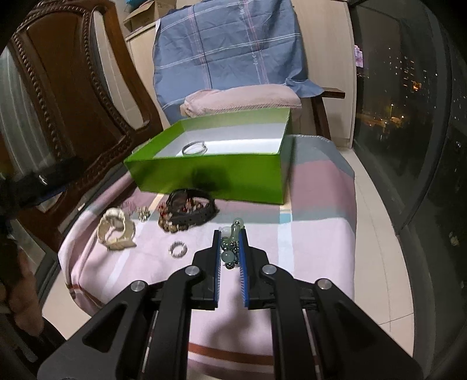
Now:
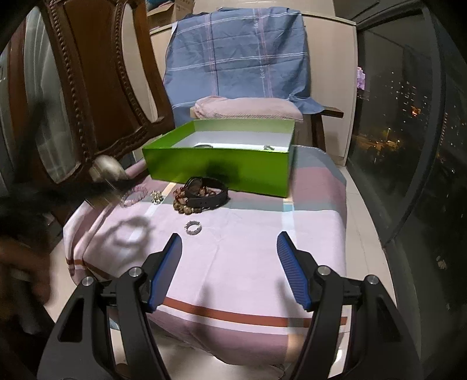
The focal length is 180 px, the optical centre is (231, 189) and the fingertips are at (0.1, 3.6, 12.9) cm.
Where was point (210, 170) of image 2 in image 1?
[197, 178]
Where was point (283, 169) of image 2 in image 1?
[276, 172]
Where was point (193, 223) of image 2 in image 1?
[178, 244]
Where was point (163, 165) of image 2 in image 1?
[149, 176]
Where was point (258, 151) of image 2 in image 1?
[246, 154]
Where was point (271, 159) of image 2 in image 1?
[261, 162]
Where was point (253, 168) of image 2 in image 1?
[243, 173]
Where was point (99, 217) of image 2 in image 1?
[89, 240]
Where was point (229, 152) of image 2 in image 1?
[216, 158]
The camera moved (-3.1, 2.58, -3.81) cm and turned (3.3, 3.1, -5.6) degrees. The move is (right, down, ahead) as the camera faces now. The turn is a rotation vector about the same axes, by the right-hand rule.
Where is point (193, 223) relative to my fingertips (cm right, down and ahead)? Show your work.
Same point in image 1: (178, 244)
Lens distortion: too large to triangulate
Depth by eye ≈ 23.6 cm
Right of the camera = (x − centre x) × depth / focal length = (193 − 231) × 23.6 / 180 = -5.0 cm
Down from the camera = (y − centre y) × depth / focal length = (223 − 189) × 23.6 / 180 = 4.5 cm
Offset = (right, down, depth) − fingertips = (-5.0, 4.5, 23.6) − (0.1, 3.6, 12.9) = (-5.1, 0.9, 10.7) cm
Would the fingertips close on that exact spot? no
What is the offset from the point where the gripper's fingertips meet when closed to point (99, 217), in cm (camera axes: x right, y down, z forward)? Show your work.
Same point in image 1: (89, 240)
Lens distortion: too large to triangulate
Depth by eye ≈ 24.6 cm
Right of the camera ≈ -22.7 cm
Down from the camera ≈ 4.8 cm
Offset = (right, down, depth) − fingertips = (-22.7, 4.8, 24.6) − (0.1, 3.6, 12.9) = (-22.8, 1.2, 11.7) cm
Would the fingertips close on that exact spot? no
